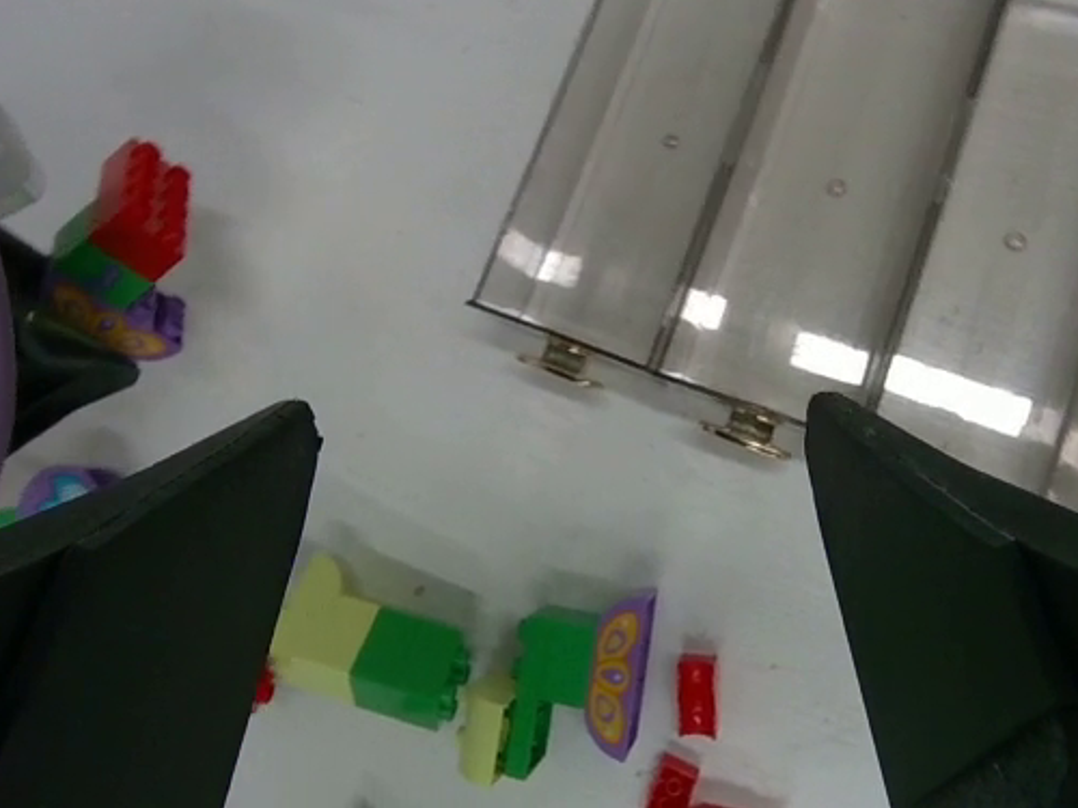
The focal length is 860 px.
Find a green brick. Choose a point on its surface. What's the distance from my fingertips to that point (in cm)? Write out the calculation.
Where the fingertips would meet: at (558, 415), depth ≈ 14.9 cm
Green brick: at (408, 675), depth ≈ 34.6 cm
Forward = object depth - fingertip depth = 34.6 - 14.9 = 19.7 cm
Right of the fingertips ≈ -6.8 cm
Down from the fingertips ≈ 13.2 cm
Total distance = √(forward² + right² + down²) = √(19.7² + (-6.8)² + 13.2²) = 24.7 cm
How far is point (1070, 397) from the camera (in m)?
0.349
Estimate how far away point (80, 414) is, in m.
0.449
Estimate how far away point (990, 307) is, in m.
0.362
